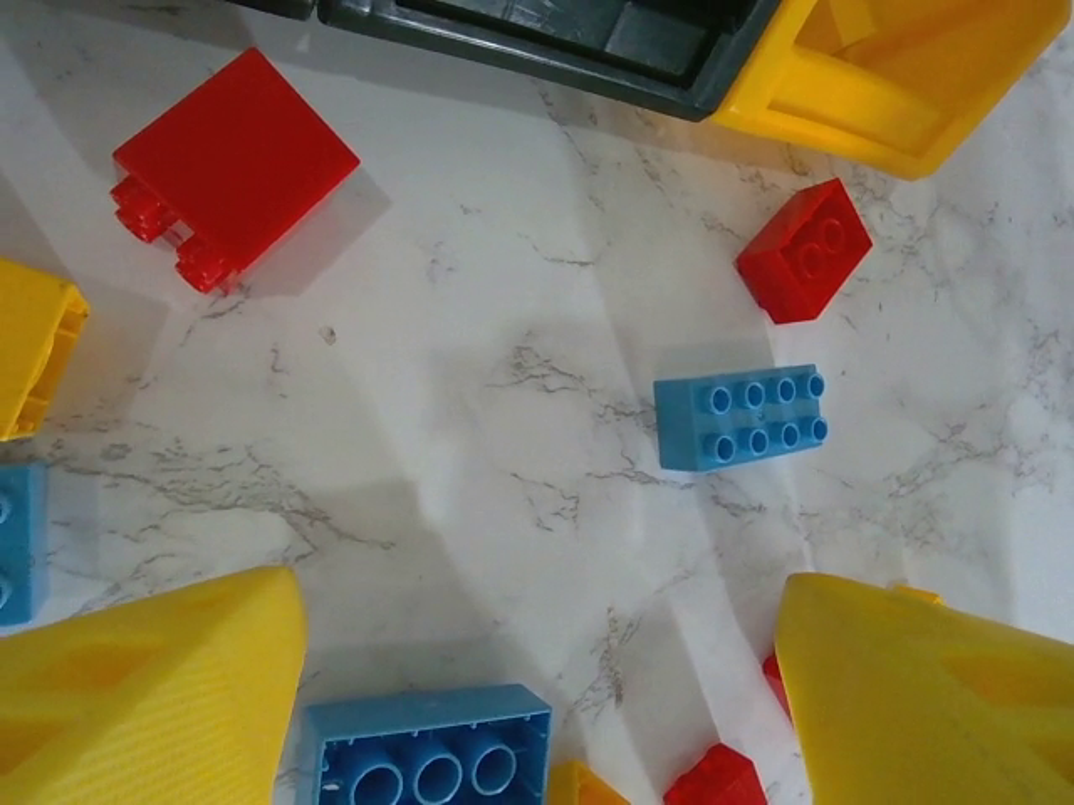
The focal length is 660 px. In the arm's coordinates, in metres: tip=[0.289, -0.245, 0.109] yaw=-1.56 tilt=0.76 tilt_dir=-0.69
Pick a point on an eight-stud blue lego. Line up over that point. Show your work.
Eight-stud blue lego: pixel (27, 477)
Going straight down, the gripper lands at: (354, 518)
Error right in the image ≈ -0.070 m
Error up in the image ≈ 0.015 m
Image right, in the arm's axes = (cos(yaw), sin(yaw)) = (cos(-1.56), sin(-1.56)) = (0.011, -1.000)
Image up, in the arm's axes = (-sin(yaw), cos(yaw)) = (1.000, 0.011)
Move = error right × image right + error up × image up = -0.070 × (0.011, -1.000) + 0.015 × (1.000, 0.011) = (0.014, 0.070) m
New position = tip + move = (0.289, -0.245) + (0.014, 0.070) = (0.303, -0.175) m
Length of the move = √(0.014² + 0.070²) = 0.071 m
Lined up before moving (within 0.02 m)? 0.071 ≥ 0.02, so no
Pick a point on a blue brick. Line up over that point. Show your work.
Blue brick: pixel (722, 420)
Going straight down, the gripper lands at: (354, 518)
Error right in the image ≈ 0.116 m
Error up in the image ≈ 0.028 m
Image right, in the arm's axes = (cos(yaw), sin(yaw)) = (cos(-1.56), sin(-1.56)) = (0.011, -1.000)
Image up, in the arm's axes = (-sin(yaw), cos(yaw)) = (1.000, 0.011)
Move = error right × image right + error up × image up = 0.116 × (0.011, -1.000) + 0.028 × (1.000, 0.011) = (0.029, -0.116) m
New position = tip + move = (0.289, -0.245) + (0.029, -0.116) = (0.318, -0.361) m
Length of the move = √(0.029² + (-0.116)²) = 0.120 m
Lined up before moving (within 0.02 m)? 0.120 ≥ 0.02, so no
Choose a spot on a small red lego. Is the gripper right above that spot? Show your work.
Small red lego: pixel (811, 247)
Going straight down, the gripper lands at: (354, 518)
Error right in the image ≈ 0.159 m
Error up in the image ≈ 0.092 m
Image right, in the arm's axes = (cos(yaw), sin(yaw)) = (cos(-1.56), sin(-1.56)) = (0.011, -1.000)
Image up, in the arm's axes = (-sin(yaw), cos(yaw)) = (1.000, 0.011)
Move = error right × image right + error up × image up = 0.159 × (0.011, -1.000) + 0.092 × (1.000, 0.011) = (0.094, -0.158) m
New position = tip + move = (0.289, -0.245) + (0.094, -0.158) = (0.383, -0.403) m
Length of the move = √(0.094² + (-0.158)²) = 0.184 m
Lined up (within 0.02 m)? 0.184 ≥ 0.02, so no
